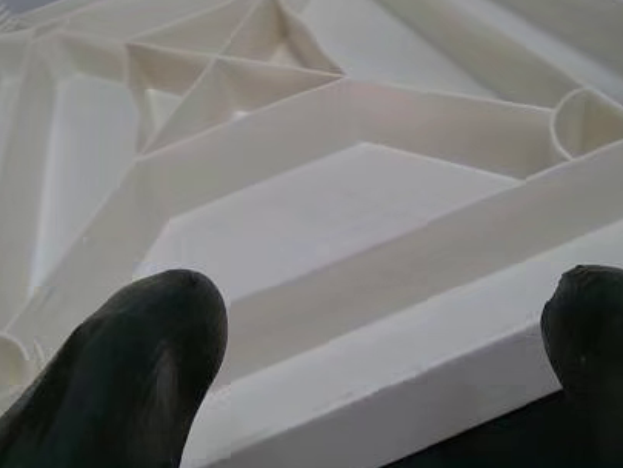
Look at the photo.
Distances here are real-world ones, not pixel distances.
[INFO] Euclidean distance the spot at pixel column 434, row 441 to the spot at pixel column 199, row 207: 131 mm.
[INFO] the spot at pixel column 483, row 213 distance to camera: 163 mm.
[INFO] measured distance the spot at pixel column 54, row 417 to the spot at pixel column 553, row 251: 142 mm.
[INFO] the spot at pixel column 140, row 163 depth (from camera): 238 mm.
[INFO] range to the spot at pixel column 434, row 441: 152 mm.
